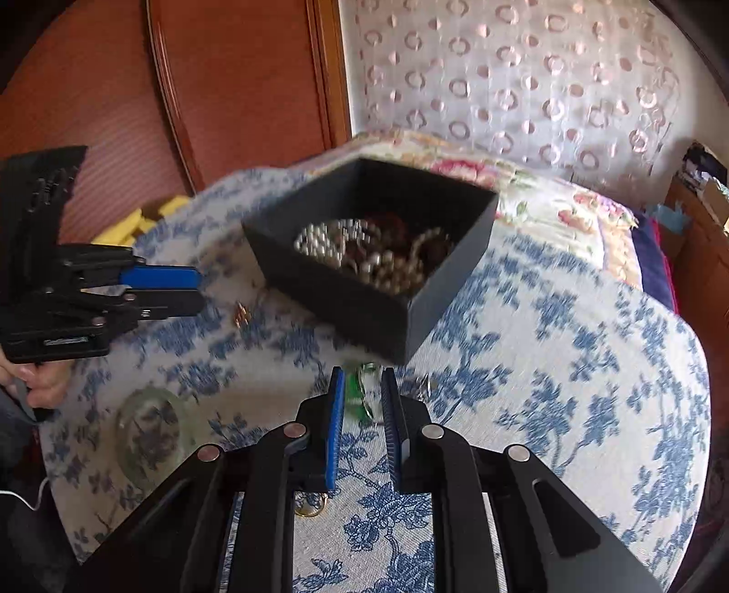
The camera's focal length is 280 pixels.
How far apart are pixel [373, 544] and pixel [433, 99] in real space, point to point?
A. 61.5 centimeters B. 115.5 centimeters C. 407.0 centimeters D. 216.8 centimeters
D
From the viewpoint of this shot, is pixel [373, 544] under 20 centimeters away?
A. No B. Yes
B
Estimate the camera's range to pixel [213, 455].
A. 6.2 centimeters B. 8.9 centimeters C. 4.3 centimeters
A
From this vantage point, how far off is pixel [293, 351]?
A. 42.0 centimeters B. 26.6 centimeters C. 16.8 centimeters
C
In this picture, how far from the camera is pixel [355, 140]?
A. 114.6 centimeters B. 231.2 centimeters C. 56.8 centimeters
A
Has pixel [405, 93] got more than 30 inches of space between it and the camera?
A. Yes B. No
A
